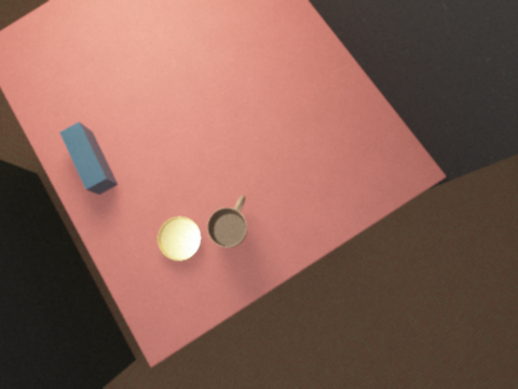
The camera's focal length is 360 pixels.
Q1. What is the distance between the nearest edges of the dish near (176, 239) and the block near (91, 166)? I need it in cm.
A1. 14.6

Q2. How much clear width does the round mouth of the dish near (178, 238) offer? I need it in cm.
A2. 8.9

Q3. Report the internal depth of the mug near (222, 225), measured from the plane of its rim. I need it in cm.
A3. 8.5

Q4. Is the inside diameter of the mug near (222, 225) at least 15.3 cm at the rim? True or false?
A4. false

